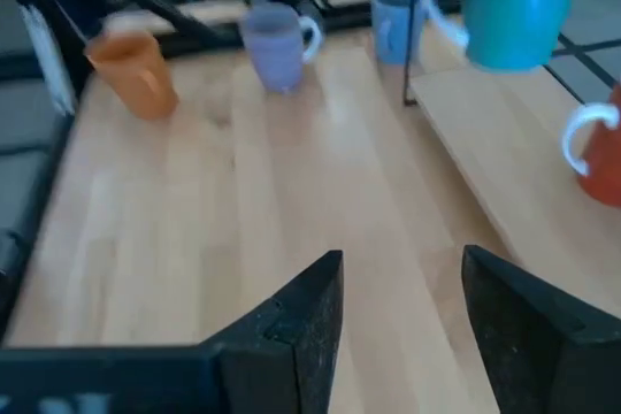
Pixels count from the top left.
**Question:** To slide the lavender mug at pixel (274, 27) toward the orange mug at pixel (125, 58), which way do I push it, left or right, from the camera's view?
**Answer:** left

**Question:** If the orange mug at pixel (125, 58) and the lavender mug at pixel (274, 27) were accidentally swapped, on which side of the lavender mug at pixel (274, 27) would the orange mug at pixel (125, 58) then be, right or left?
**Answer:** right

